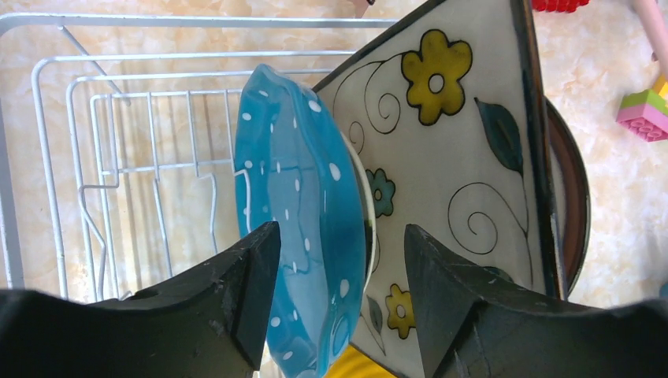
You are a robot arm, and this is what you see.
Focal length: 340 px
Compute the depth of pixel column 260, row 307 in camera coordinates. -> around 114mm
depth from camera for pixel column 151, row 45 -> around 305mm
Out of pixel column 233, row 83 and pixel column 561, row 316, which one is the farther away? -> pixel column 233, row 83
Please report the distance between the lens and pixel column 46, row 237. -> around 278mm
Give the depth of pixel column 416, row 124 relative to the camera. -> around 200mm
